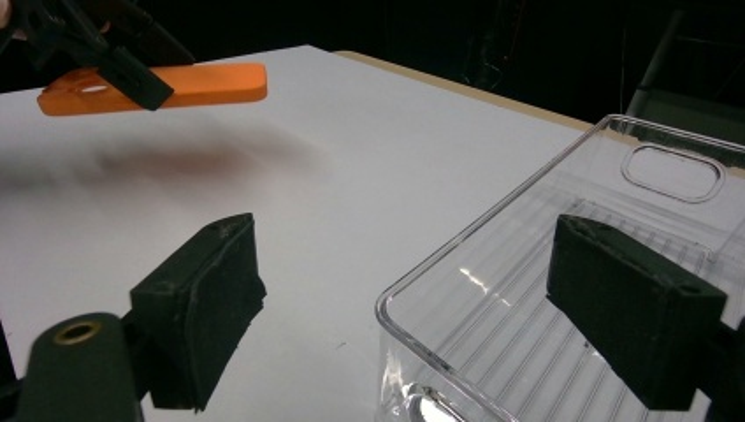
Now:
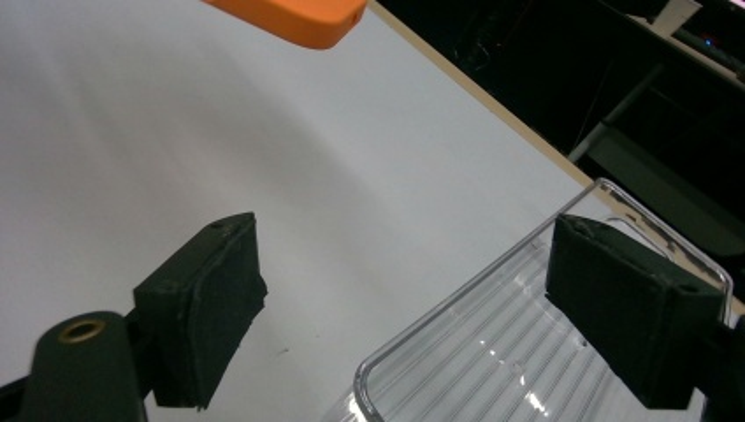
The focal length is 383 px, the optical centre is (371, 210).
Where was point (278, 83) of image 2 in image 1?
[296, 144]
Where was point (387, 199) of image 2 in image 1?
[414, 205]
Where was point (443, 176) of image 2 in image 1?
[465, 173]
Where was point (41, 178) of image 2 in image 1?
[125, 263]
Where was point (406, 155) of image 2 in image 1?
[425, 166]
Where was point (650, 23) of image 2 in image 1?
out of view
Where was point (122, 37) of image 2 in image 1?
[167, 149]
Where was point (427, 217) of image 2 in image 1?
[457, 210]
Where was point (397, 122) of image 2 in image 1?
[410, 142]
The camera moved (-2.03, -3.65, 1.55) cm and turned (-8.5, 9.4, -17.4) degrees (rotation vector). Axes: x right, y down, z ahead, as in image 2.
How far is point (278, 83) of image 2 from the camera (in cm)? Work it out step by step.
In image 1: (296, 144)
Lens distortion: small
Without the rotation = (296, 144) rotated by (8.5, -9.4, 17.4) degrees = (259, 48)
Disparity in y = 48 - 83 = -35 px
Pixels from centre = 48 - 210 = -162 px
Depth = (focal length · move down - pixels from centre · move ahead) / disparity = (383 · (-3.65) - (-162) · 1.55) / (-35) = (-1397.95 - (-251.1)) / (-35) = -1146.85 / (-35) = 32.8 cm
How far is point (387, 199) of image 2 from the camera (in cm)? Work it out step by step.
In image 1: (414, 205)
Lens distortion: small
Without the rotation = (414, 205) rotated by (8.5, -9.4, 17.4) degrees = (360, 152)
Disparity in y = 152 - 199 = -47 px
Pixels from centre = 152 - 210 = -58 px
Depth = (focal length · move down - pixels from centre · move ahead) / disparity = (383 · (-3.65) - (-58) · 1.55) / (-47) = (-1397.95 - (-89.9)) / (-47) = -1308.05 / (-47) = 27.8 cm
